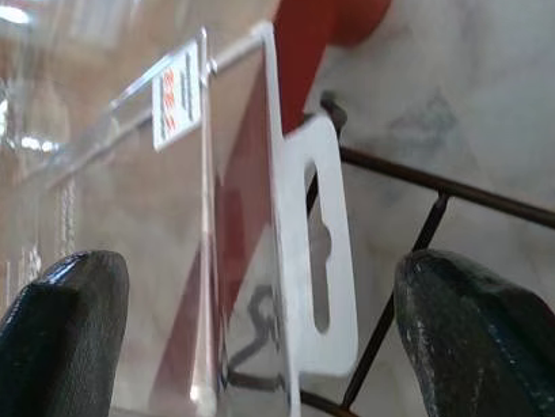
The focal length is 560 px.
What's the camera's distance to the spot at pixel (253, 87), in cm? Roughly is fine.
Approx. 14 cm.

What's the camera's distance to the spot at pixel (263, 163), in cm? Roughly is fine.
Approx. 13 cm.

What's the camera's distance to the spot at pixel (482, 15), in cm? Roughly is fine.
Approx. 93 cm.

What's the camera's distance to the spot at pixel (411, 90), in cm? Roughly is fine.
Approx. 102 cm.

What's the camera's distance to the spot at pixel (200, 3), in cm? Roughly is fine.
Approx. 15 cm.

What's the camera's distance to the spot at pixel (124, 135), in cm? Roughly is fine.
Approx. 18 cm.

